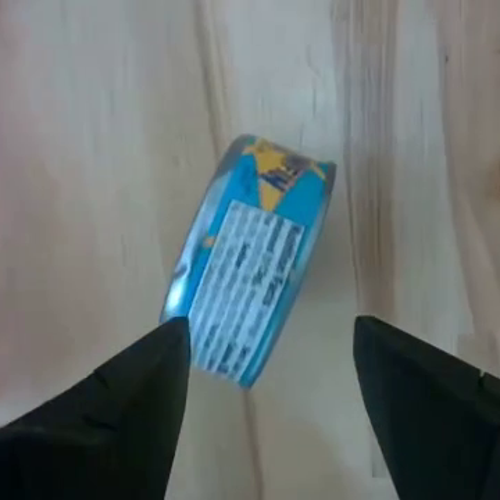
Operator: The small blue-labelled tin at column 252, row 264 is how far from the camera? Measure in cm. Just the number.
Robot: 12.3
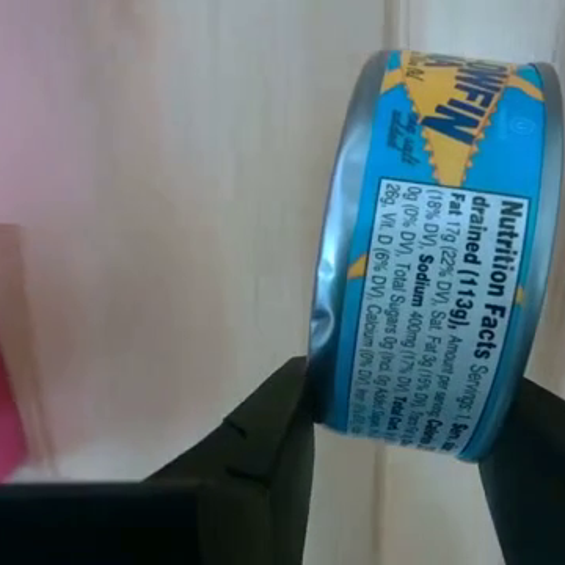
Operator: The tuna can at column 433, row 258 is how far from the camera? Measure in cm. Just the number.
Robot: 7.6
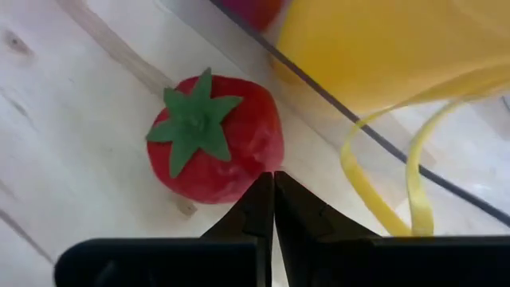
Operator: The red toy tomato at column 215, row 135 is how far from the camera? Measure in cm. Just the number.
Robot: 10.6
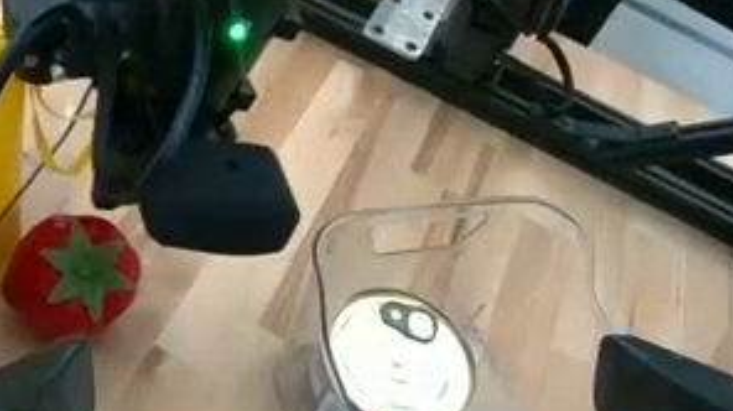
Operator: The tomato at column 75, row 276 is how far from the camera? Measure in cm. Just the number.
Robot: 38.7
